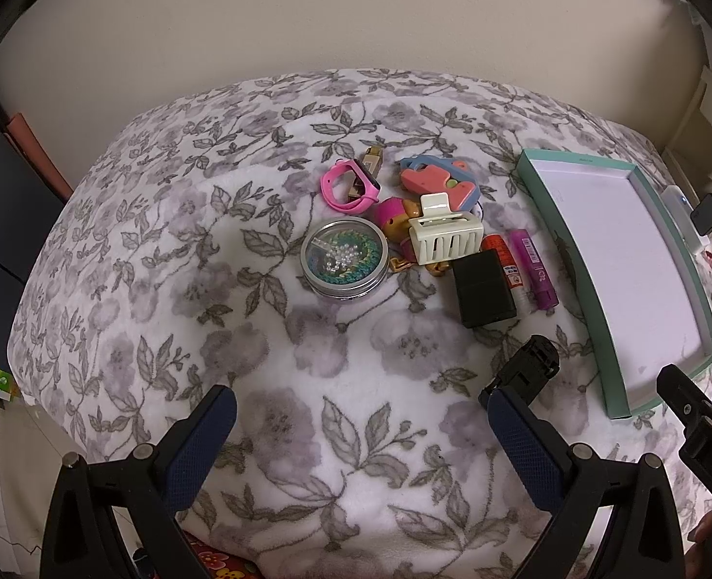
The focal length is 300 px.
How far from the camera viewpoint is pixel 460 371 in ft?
0.69

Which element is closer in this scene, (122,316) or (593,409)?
(593,409)

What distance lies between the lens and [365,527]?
0.534 ft

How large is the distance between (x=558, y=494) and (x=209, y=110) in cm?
65.0

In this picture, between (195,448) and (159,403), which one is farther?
(159,403)

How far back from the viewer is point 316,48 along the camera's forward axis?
42.4cm

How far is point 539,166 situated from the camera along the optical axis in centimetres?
28.7

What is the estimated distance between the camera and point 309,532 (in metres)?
0.16

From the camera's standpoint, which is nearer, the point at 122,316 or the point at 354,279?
the point at 354,279

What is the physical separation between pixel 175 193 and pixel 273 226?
18.3cm

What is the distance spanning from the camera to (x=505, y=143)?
1.042 ft

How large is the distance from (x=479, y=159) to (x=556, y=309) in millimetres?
193

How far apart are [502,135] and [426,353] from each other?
12.30 inches

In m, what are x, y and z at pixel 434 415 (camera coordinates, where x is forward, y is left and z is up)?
(0.197, -0.057, -0.090)

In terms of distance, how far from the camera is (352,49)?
1.370 feet

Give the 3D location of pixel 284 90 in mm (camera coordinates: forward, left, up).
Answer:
(431, 127, 353)

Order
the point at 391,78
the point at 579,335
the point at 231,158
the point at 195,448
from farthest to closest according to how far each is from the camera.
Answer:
the point at 391,78, the point at 231,158, the point at 579,335, the point at 195,448

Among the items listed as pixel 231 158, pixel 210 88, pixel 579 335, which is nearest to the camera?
pixel 579 335

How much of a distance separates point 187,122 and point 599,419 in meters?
0.73

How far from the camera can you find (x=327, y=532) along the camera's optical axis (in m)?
0.16

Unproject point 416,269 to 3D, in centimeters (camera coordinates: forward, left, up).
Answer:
(25.0, -5.1, 1.7)

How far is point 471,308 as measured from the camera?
0.661 ft

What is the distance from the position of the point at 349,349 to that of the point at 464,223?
0.419ft
